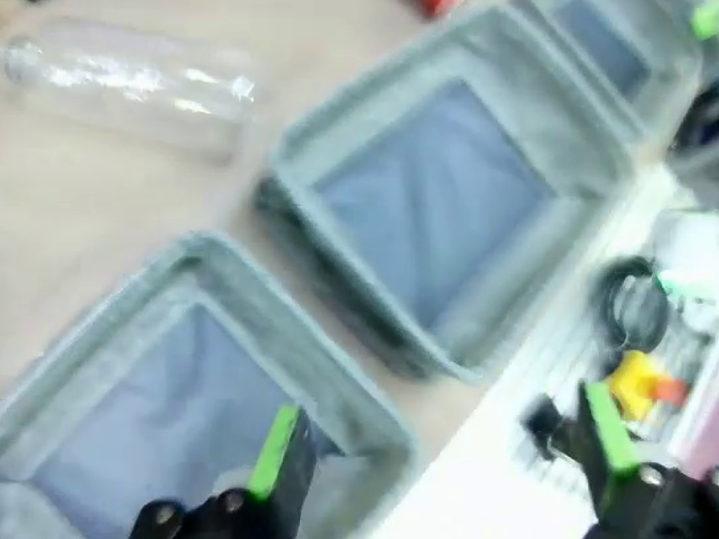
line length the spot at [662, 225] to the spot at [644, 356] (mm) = 258
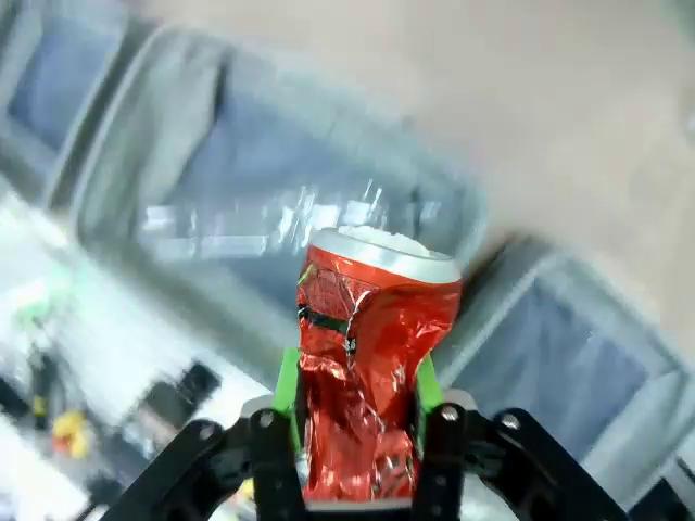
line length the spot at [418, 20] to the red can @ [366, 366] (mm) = 318
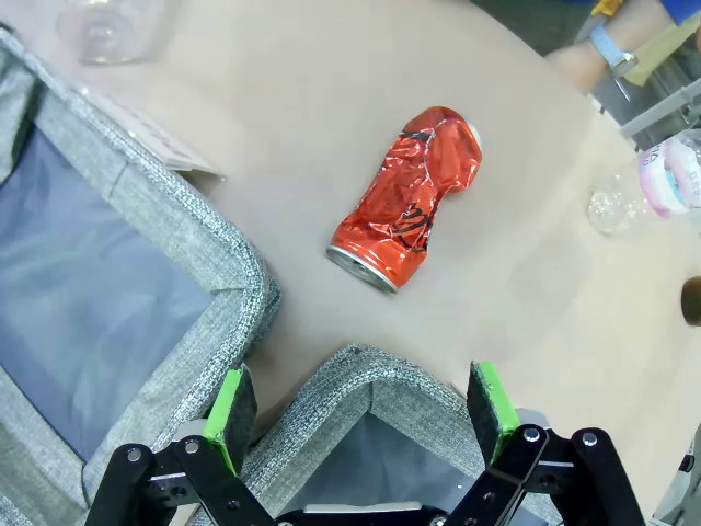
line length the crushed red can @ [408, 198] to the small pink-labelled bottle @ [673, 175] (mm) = 190
